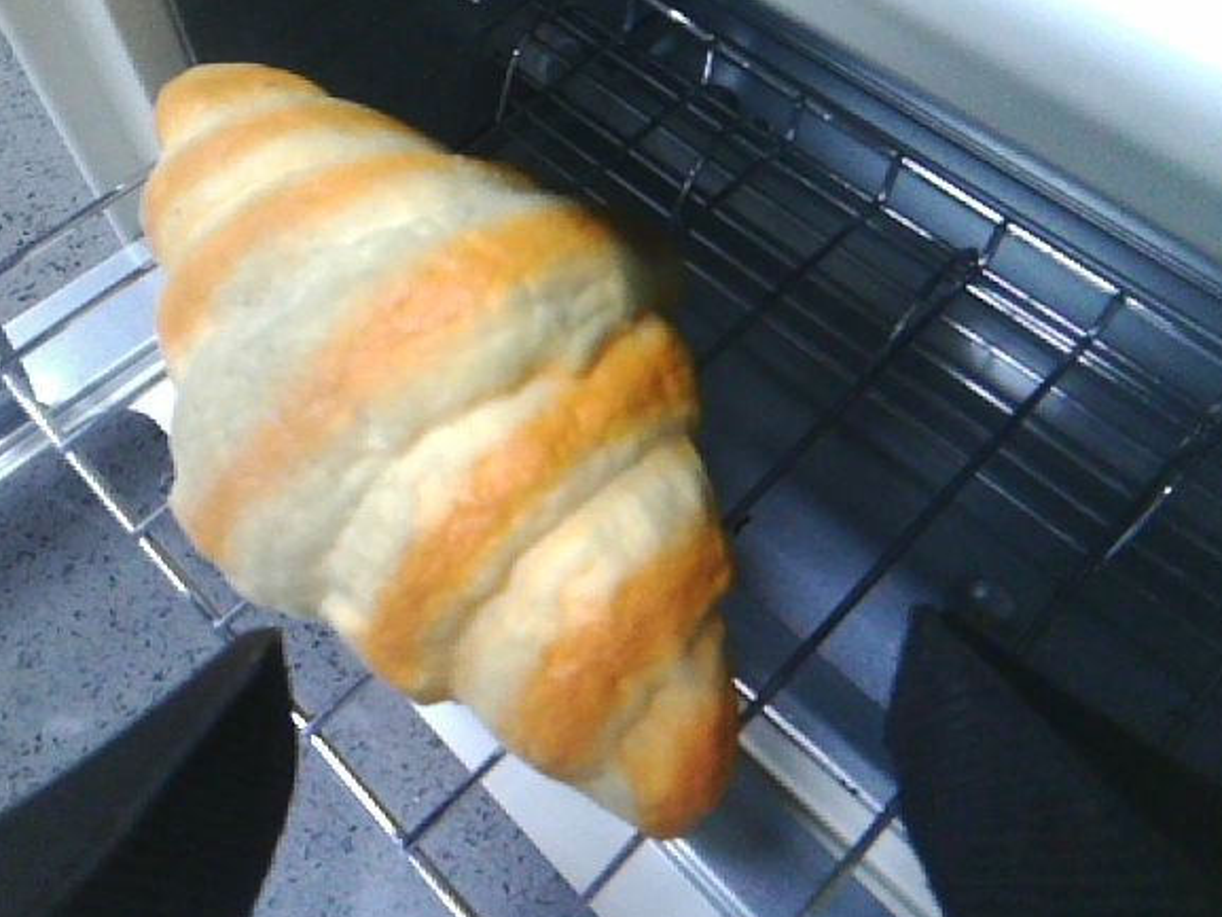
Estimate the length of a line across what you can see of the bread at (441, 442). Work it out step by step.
Real size ~ 7.1 cm
Endpoints: (336, 625), (578, 205)
Size in the image = sqrt((578 - 336)**2 + (625 - 205)**2) = 485 px
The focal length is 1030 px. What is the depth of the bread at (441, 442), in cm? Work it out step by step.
Depth = focal length * real size / size in the image = 1030 * 7.1 / 485 = 15.1 cm
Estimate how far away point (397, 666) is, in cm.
14.3
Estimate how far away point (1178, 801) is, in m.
0.07
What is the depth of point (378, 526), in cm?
14.0
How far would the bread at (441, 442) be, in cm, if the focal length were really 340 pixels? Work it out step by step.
Depth = focal length * real size / size in the image = 340 * 7.1 / 485 = 5.0 cm
